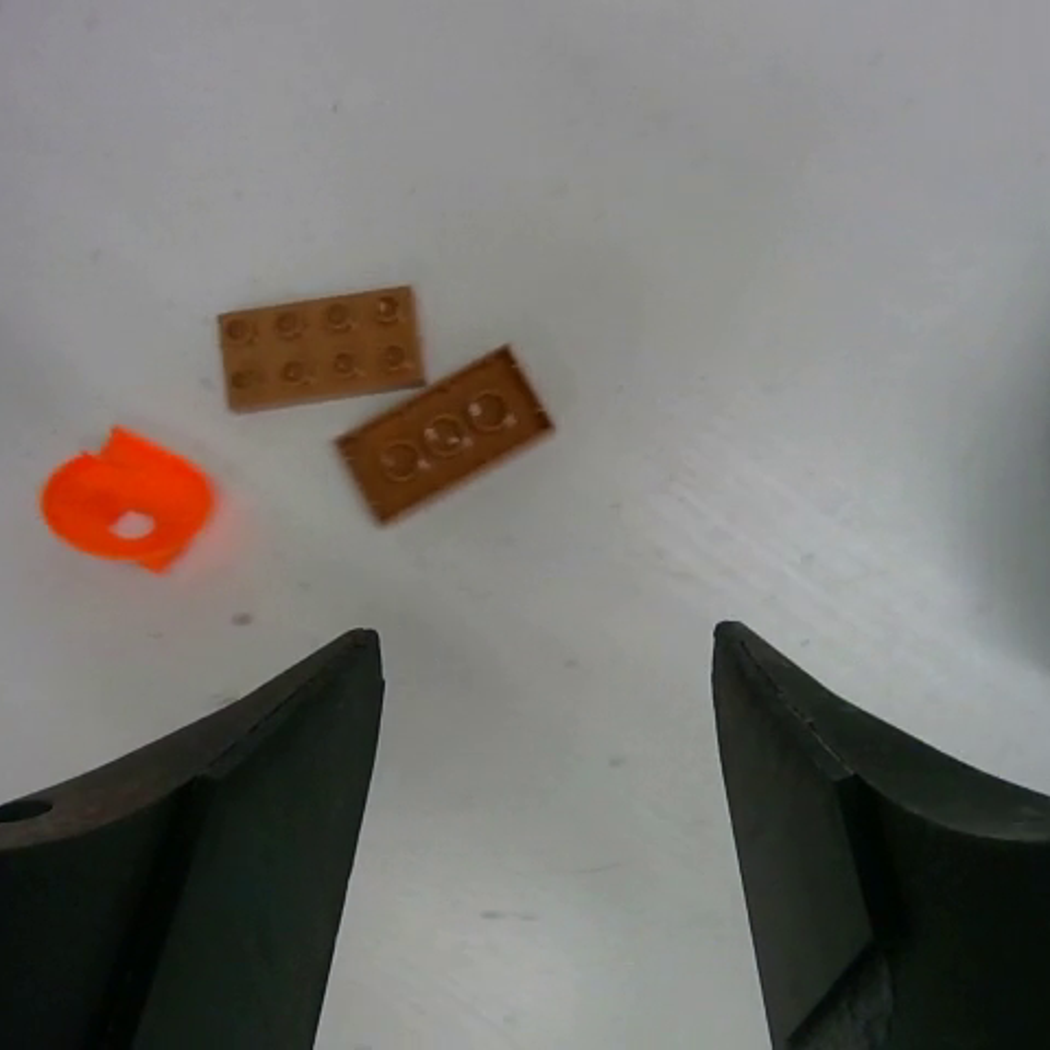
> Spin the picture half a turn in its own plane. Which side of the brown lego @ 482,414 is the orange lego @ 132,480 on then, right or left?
Right.
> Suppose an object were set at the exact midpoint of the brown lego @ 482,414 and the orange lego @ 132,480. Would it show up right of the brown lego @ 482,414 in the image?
No.
